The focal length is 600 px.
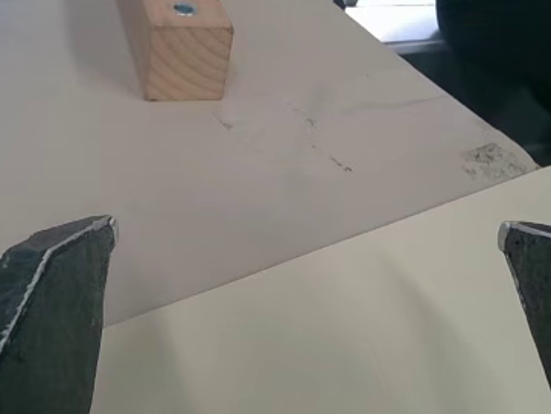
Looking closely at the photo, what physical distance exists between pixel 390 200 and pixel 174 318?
10.0 centimetres

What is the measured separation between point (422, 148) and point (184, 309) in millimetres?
138

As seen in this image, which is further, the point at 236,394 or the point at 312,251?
the point at 312,251

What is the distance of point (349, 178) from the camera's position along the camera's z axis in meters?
0.23

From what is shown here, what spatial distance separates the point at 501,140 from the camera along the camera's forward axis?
27.7cm

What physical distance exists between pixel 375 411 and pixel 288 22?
9.35 inches

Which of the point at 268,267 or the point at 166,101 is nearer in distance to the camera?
the point at 268,267

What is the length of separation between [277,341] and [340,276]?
0.113 ft

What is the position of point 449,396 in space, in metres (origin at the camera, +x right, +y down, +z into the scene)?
(0.045, 0.049, 0.158)

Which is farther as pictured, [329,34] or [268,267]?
[329,34]

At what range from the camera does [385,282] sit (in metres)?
0.19

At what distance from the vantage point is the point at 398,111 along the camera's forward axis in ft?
0.91

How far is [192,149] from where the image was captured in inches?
8.89

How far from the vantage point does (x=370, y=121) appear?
0.27 m

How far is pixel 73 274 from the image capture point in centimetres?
8.1

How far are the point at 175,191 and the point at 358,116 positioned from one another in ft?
0.33

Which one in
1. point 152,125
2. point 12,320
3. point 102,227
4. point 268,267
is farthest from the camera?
point 152,125

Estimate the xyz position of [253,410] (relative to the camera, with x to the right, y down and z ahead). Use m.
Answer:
(-0.005, 0.048, 0.146)

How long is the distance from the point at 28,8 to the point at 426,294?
23.2cm

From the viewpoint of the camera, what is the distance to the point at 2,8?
28.3 cm

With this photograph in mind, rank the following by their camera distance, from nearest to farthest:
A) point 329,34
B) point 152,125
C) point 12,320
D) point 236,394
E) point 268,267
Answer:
point 12,320
point 236,394
point 268,267
point 152,125
point 329,34

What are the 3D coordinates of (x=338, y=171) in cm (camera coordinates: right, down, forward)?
(2.4, -1.4, 23.3)

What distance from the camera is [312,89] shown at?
279 millimetres
